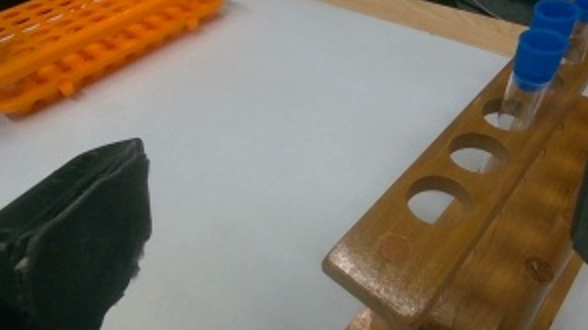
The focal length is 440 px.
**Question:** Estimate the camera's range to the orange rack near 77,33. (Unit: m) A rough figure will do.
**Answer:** About 0.37 m.

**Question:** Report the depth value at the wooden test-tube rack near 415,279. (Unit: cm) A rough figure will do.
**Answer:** Around 13 cm.

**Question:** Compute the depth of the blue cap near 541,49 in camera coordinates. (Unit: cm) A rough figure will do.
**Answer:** Somewhere near 16 cm.

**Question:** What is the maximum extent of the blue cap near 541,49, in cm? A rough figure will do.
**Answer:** Maybe 2 cm.

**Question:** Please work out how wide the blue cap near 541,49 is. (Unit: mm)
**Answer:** Maybe 14 mm.

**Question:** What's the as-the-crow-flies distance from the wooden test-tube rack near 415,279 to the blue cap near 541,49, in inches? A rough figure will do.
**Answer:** Looks like 4 in.

